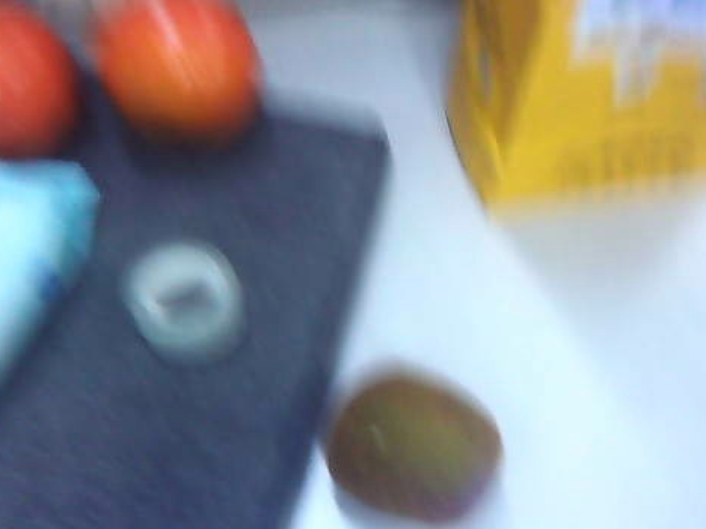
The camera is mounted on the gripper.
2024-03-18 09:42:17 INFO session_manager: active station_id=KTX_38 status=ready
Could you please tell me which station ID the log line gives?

KTX_38

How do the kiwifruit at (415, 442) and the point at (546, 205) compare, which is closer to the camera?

kiwifruit at (415, 442)

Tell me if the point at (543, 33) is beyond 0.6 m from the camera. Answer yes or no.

No.

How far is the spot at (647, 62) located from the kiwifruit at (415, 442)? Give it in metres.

0.193

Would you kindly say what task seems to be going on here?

Possibly handling or sorting tabletop items

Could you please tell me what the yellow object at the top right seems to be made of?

Probably cardboard

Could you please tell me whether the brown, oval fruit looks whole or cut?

It looks whole

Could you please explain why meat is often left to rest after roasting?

Resting helps the meat keep more of its juices when it is sliced.

